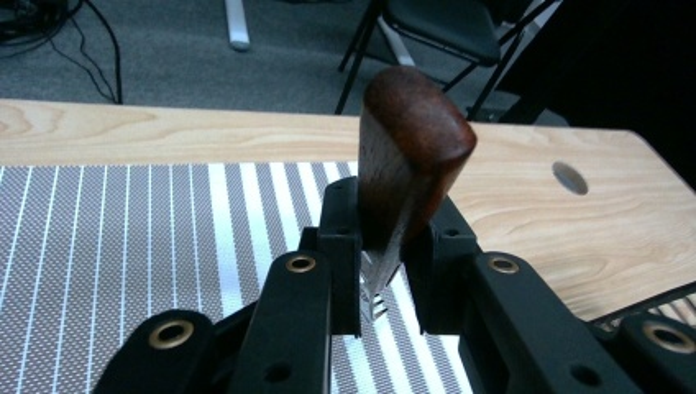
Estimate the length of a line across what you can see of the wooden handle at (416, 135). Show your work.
Actual span ~ 3.2 cm
Edges: (416, 71), (416, 232)
Span in the image = 232 - 71 = 161 px
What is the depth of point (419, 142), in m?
0.06
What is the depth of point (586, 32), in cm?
116.6
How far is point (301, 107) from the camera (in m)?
1.21
